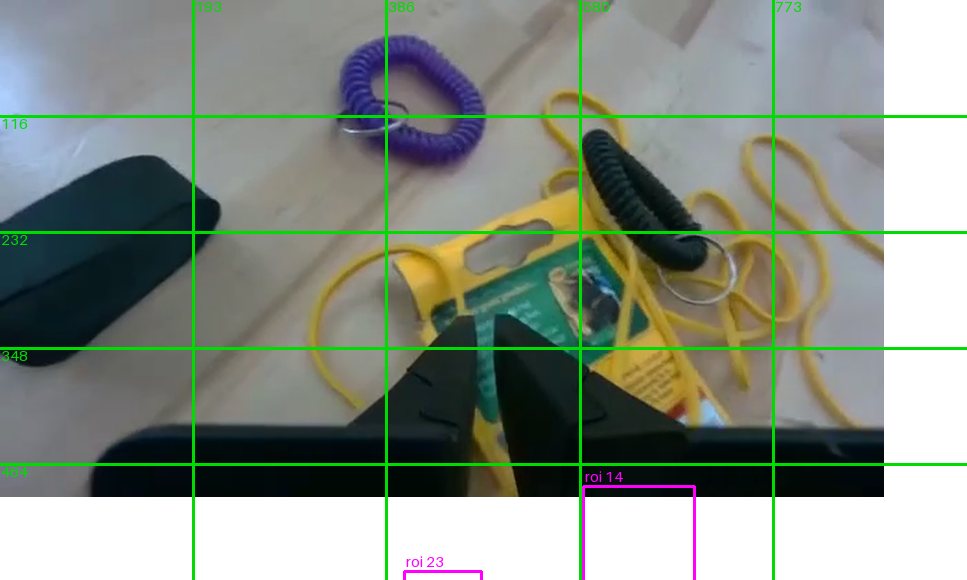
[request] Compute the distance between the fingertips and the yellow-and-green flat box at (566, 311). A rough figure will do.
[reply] 3 cm
